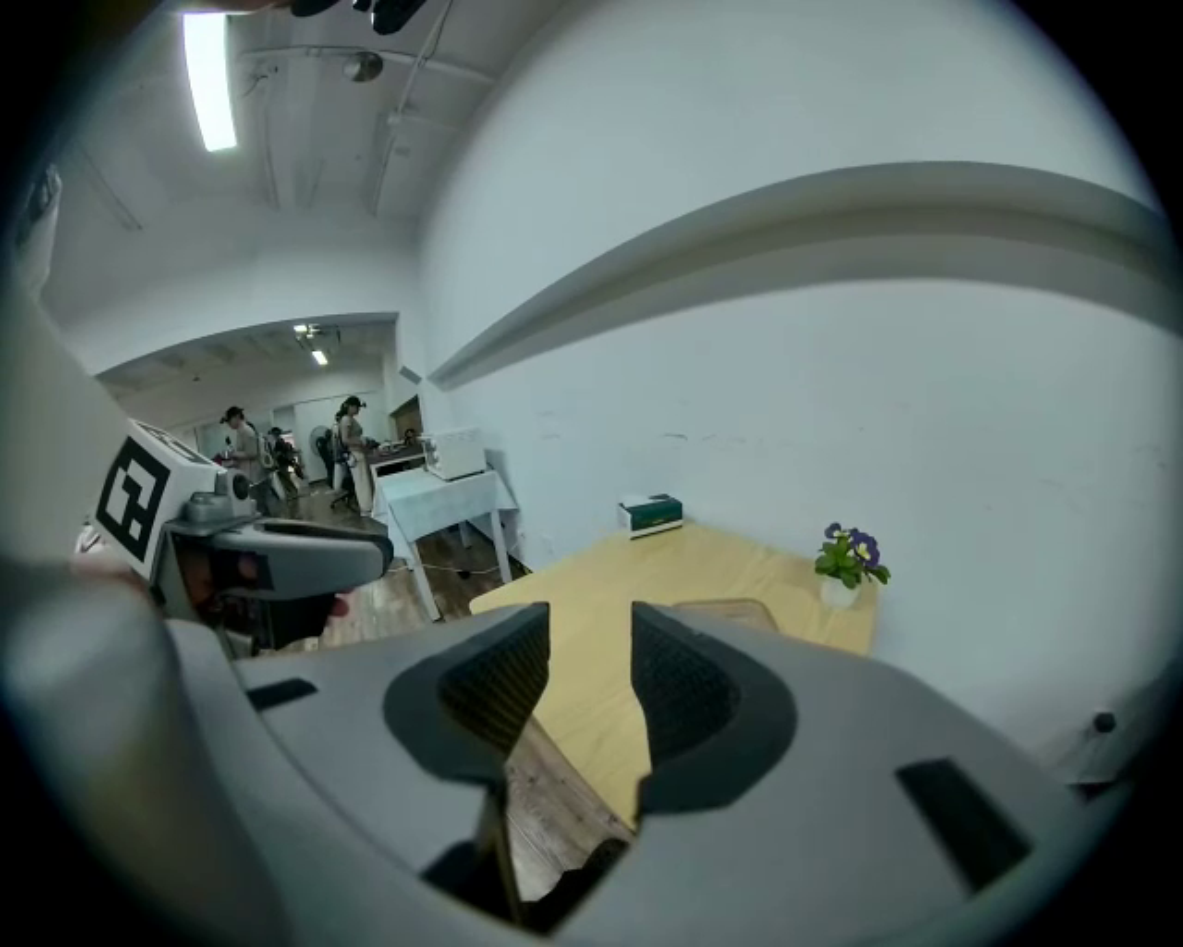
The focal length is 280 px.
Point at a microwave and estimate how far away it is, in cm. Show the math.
Pixel: (453, 455)
Edges: (451, 429), (457, 477)
Span in the image = √((457 − 451)² + (477 − 429)²) = 48 px
Real span ≈ 25.5 cm
Depth = focal length × real span ÷ span in the image = 280 × 25.5 ÷ 48 = 148.8 cm
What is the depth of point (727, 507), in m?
0.691
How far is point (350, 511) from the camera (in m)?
3.189
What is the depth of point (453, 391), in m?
2.130
